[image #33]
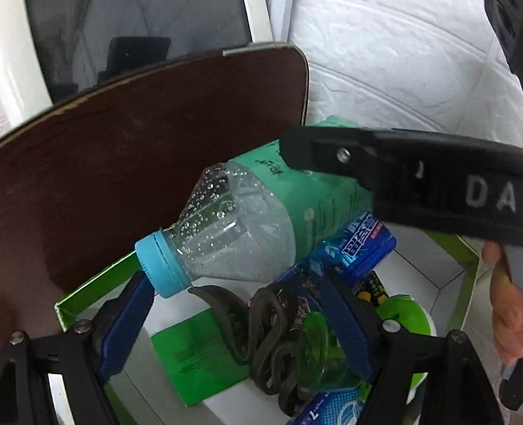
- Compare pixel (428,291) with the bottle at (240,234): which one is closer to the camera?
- It's the bottle at (240,234).
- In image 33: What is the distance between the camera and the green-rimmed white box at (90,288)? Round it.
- The camera is 0.13m from the green-rimmed white box at (90,288).
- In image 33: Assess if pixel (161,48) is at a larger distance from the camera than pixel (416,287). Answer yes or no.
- no
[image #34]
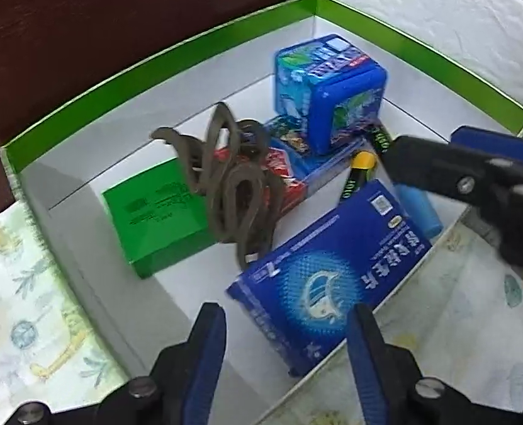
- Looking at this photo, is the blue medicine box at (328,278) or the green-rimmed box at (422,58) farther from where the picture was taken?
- The green-rimmed box is the more distant one.
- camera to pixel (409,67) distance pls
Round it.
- The depth is 0.27m.
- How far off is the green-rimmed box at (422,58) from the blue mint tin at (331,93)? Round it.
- Roughly 0.11m.
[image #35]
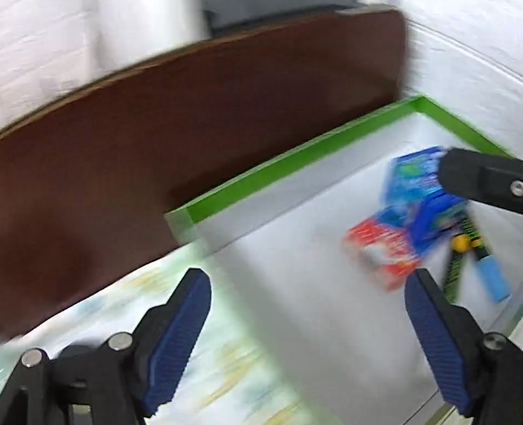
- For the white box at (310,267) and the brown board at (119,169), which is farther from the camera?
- The white box is the farther one.
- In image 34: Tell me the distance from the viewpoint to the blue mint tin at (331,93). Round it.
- The depth is 0.21m.
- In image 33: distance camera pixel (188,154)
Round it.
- I'd estimate 0.15m.
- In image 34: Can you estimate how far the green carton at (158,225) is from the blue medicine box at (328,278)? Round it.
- About 0.10m apart.
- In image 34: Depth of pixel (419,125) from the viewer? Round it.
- 0.29m from the camera.
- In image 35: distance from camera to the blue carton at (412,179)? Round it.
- That's 0.23m.
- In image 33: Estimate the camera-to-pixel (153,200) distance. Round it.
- Maybe 0.15m.
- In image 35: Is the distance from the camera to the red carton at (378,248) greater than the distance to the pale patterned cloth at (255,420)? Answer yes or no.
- yes
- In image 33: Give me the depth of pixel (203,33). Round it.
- Around 0.15m.
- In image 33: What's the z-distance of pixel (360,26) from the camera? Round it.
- The depth is 0.16m.
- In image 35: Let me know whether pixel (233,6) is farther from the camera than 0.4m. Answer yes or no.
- no
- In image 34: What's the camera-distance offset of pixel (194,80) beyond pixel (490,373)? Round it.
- Approximately 0.10m.
